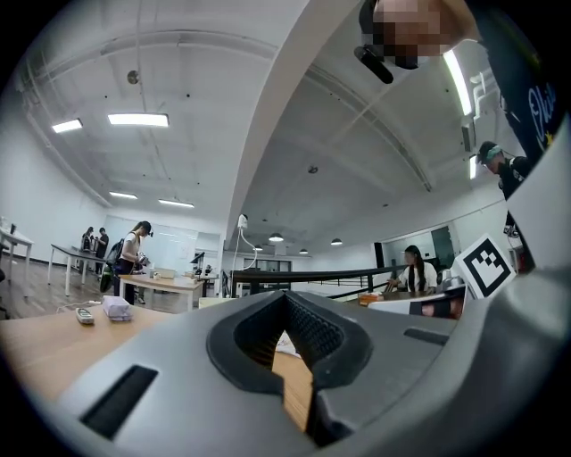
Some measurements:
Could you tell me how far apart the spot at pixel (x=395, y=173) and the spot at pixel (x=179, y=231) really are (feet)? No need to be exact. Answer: Approximately 24ft.
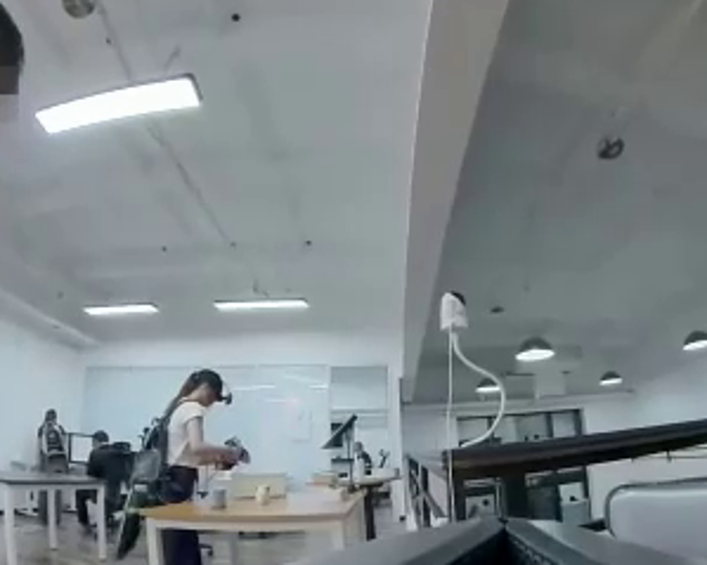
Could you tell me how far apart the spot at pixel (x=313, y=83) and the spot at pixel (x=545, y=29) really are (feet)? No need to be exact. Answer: Approximately 6ft.
